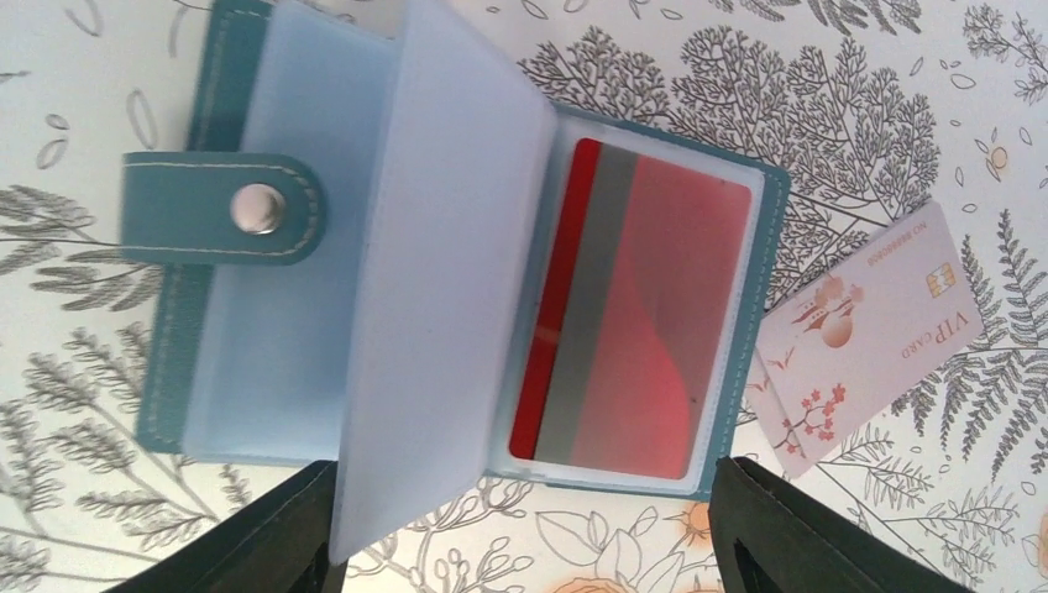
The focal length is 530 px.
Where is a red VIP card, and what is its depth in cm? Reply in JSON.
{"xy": [621, 373], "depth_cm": 14.7}
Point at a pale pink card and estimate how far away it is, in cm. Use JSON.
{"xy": [868, 330], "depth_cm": 17.7}
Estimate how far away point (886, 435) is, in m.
0.187
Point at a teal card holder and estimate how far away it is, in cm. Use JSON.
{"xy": [361, 161], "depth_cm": 11.2}
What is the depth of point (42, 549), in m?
0.123
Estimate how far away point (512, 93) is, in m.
0.123
